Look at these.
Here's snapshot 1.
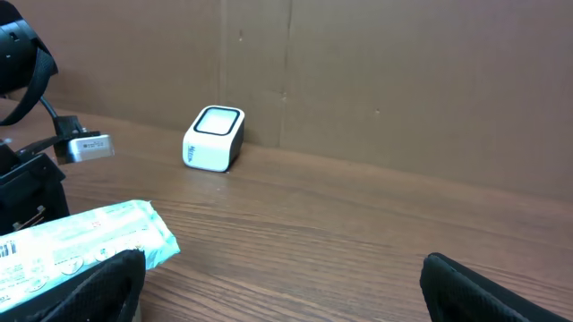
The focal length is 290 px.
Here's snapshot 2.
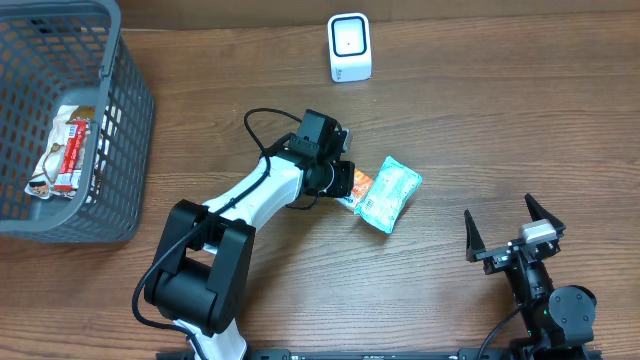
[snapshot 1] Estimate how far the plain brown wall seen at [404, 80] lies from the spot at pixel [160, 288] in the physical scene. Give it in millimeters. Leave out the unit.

507

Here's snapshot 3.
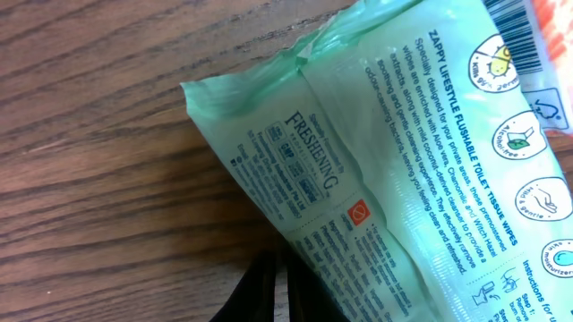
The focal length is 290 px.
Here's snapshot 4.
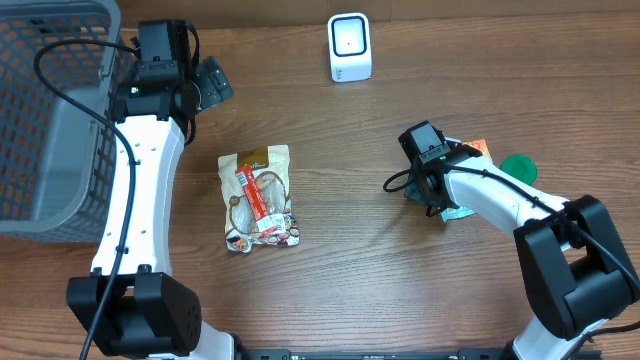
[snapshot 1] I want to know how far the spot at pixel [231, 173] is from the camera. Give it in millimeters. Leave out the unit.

531

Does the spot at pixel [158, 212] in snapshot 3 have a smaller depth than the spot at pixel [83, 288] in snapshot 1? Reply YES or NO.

NO.

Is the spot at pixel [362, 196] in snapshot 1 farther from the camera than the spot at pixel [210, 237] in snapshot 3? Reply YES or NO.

YES.

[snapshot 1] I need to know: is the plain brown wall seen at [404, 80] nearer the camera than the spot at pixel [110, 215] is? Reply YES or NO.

NO.

